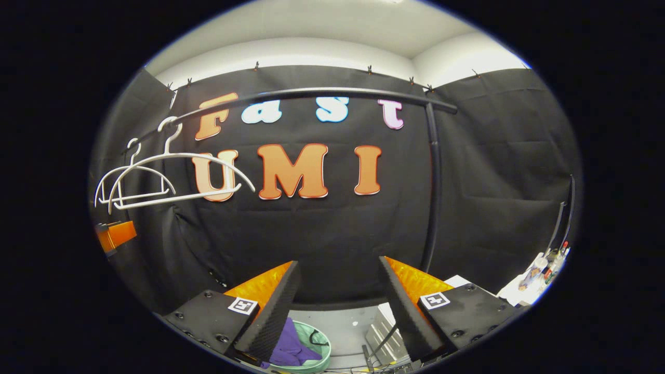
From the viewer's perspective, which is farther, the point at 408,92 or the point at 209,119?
the point at 408,92

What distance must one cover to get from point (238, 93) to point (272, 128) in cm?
42.7

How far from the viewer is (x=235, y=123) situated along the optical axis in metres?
0.791

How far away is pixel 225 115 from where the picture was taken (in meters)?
0.773

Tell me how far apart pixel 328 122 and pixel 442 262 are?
4.521ft

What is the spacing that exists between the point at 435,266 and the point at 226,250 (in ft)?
4.969

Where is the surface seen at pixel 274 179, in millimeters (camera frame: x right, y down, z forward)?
(-322, -69, 853)

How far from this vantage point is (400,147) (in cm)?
93.0

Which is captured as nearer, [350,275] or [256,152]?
[256,152]

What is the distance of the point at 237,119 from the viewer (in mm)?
790

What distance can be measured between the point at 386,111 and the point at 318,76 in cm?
51.9

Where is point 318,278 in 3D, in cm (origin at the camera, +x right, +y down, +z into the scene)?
(-10.2, 66.1, 97.4)

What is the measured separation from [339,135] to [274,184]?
1.550ft

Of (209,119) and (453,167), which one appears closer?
(209,119)

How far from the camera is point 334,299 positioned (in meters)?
1.030

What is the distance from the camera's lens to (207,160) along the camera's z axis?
782 millimetres

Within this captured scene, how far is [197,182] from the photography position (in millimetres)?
784

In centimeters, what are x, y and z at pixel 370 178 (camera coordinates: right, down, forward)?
(20.5, -8.2, 92.3)

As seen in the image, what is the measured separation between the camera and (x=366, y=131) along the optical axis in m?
0.897

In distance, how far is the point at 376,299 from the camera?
41.84 inches

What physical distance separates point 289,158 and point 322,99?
45.7 centimetres
